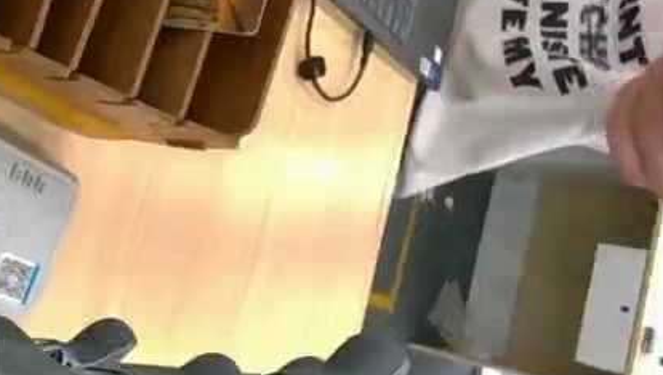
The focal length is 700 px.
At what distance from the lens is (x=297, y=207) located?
605 millimetres

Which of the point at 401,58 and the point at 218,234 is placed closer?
the point at 218,234

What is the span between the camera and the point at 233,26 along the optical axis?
30.4cm

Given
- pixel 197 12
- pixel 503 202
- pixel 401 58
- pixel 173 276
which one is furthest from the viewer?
pixel 503 202

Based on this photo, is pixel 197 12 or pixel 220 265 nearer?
pixel 197 12

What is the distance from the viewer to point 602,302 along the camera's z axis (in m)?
2.460

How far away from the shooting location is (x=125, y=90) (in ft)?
0.939

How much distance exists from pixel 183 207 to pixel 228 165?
0.179 feet

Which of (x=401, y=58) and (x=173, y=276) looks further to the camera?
(x=401, y=58)

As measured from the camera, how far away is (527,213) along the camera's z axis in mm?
3111

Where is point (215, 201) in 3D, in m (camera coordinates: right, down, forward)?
(-0.087, 0.010, 0.507)

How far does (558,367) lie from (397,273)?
650mm

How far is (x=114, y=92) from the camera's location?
0.280 m

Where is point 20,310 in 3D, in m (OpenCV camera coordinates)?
(-0.163, 0.065, 0.341)

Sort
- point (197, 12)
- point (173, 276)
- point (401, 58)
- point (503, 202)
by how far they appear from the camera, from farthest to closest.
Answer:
point (503, 202) > point (401, 58) > point (173, 276) > point (197, 12)

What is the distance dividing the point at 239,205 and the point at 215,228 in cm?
3.2

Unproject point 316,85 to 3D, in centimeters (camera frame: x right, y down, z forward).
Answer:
(-1.5, -8.6, 59.5)

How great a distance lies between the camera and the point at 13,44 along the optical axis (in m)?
0.254

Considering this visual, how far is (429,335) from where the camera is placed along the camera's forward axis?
115.07 inches

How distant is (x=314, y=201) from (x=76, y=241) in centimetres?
27.0

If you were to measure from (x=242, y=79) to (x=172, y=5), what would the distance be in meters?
0.047

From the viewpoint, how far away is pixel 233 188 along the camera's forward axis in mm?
523

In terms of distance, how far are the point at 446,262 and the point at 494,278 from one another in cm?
26.4
